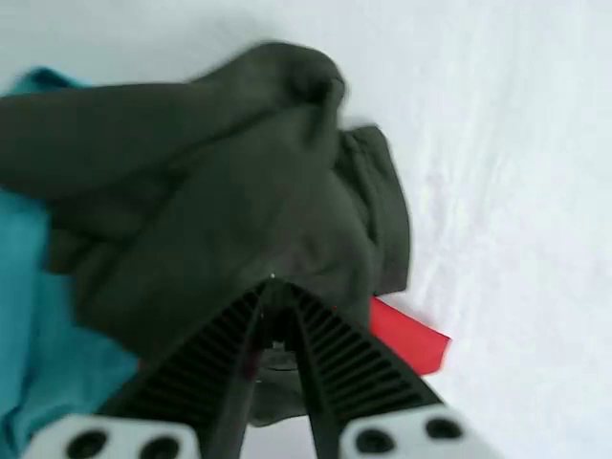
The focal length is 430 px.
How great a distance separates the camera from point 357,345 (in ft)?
0.330

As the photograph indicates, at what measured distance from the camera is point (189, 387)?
87mm

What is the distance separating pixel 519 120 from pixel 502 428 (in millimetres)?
159

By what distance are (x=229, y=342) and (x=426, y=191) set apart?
0.459 ft

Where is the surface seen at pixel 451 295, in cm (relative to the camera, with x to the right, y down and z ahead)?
(7.4, 3.3, 21.9)

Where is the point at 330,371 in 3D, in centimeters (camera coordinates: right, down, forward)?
(0.5, 3.0, 9.3)

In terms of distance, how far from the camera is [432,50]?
0.646 ft

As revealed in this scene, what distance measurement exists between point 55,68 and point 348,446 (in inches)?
8.75

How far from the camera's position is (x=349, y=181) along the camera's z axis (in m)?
0.197

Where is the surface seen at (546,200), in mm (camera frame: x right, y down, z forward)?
(115, -14, 206)

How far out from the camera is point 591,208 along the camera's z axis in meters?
0.205

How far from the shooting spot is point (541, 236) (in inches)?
8.25

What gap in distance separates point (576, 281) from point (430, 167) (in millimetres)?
91

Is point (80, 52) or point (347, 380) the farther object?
point (80, 52)

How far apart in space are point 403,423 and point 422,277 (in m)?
0.149

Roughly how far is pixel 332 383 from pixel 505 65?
17.2 centimetres

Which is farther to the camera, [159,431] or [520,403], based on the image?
[520,403]

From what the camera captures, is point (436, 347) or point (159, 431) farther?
point (436, 347)

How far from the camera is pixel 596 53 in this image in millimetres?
192

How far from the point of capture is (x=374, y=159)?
0.200m

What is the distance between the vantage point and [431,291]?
21.9 cm
